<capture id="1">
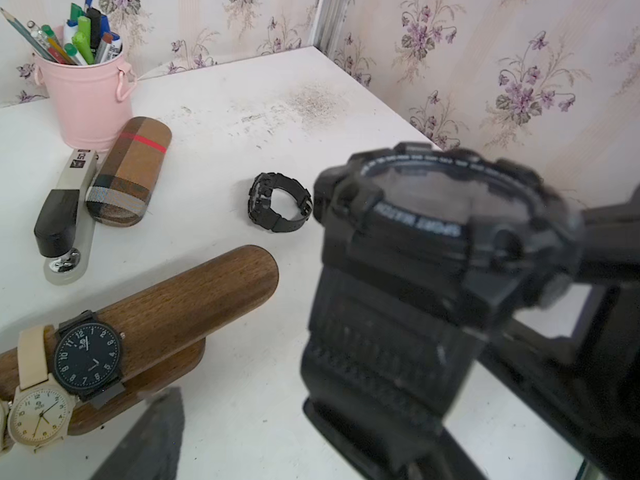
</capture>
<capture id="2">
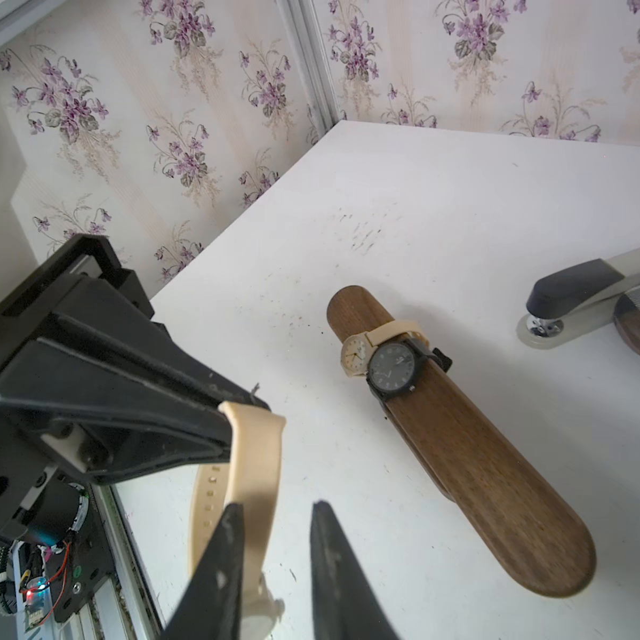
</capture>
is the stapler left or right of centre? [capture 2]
right
